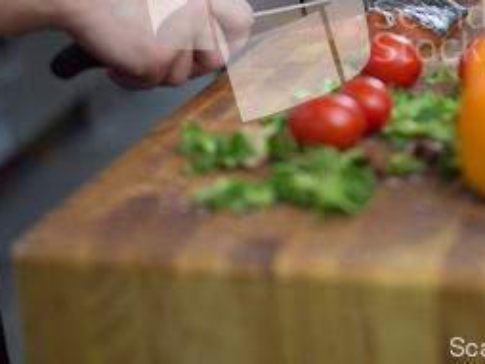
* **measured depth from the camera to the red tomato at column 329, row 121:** 82 cm
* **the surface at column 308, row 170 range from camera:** 80 cm
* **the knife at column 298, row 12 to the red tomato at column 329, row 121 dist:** 16 cm
